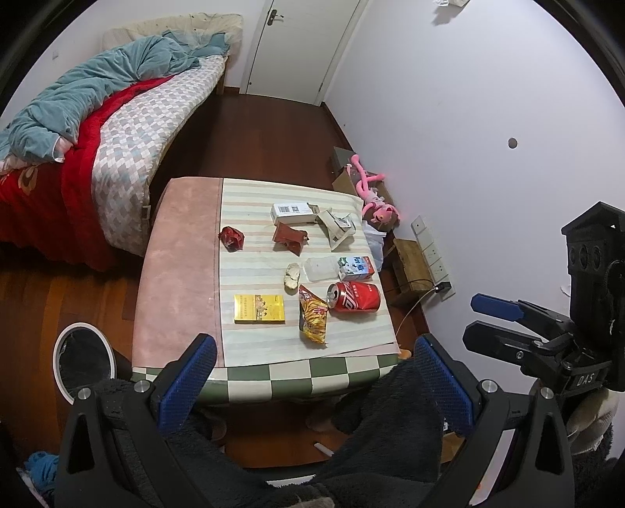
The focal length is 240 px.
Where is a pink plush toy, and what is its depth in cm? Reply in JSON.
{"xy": [374, 195], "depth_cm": 122.0}
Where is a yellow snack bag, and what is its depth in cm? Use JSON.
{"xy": [312, 319], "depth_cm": 46.1}
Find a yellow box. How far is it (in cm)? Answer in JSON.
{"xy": [259, 308], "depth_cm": 46.9}
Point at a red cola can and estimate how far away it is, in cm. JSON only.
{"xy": [354, 296], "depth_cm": 50.7}
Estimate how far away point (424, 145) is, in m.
1.09
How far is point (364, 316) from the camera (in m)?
0.54
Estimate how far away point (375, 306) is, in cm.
51.7
